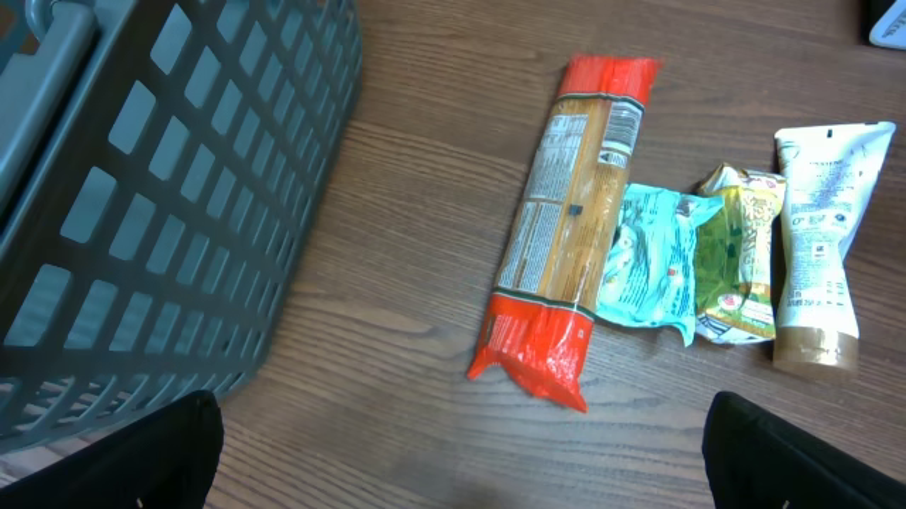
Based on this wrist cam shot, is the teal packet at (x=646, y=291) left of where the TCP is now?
nope
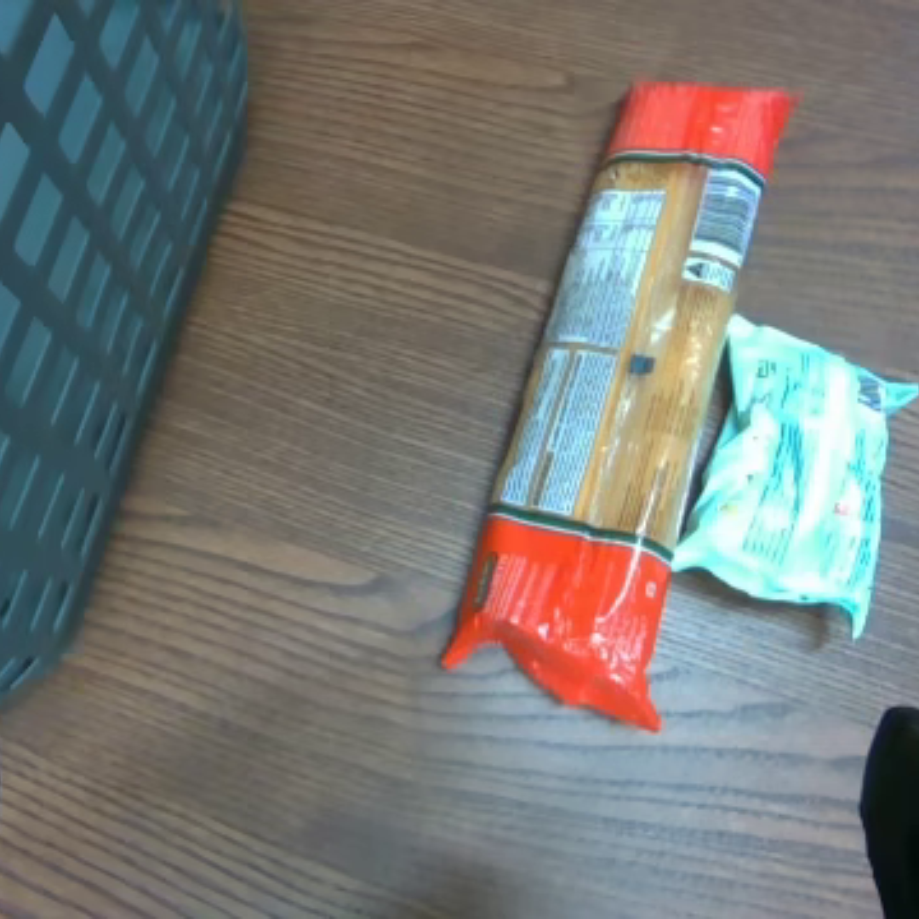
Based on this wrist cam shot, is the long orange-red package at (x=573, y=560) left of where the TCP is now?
nope
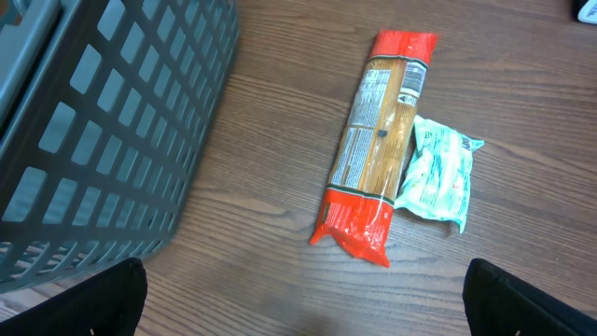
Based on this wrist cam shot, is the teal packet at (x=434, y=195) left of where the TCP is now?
nope
